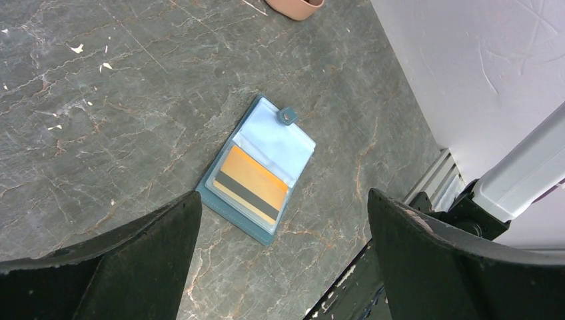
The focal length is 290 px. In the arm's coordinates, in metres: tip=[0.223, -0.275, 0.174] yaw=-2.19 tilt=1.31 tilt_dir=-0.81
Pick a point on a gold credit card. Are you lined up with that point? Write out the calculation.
Gold credit card: at (244, 180)
Spot straight below the gripper: (182, 231)
Gap right in the image ~ 0.057 m
Gap up in the image ~ 0.058 m
Image right, in the arm's axes = (cos(yaw), sin(yaw)) = (cos(-2.19), sin(-2.19)) = (-0.580, -0.814)
Image up, in the arm's axes = (-sin(yaw), cos(yaw)) = (0.814, -0.580)
Move = gap right * image right + gap up * image up = 0.057 * (-0.580, -0.814) + 0.058 * (0.814, -0.580) = (0.014, -0.080) m
Target = tip + move = (0.223, -0.275) + (0.014, -0.080) = (0.237, -0.355) m
Distance to move = sqrt(0.014**2 + (-0.080)**2) = 0.081 m
Lined up (within 0.02 m)? 0.081 >= 0.02, so no
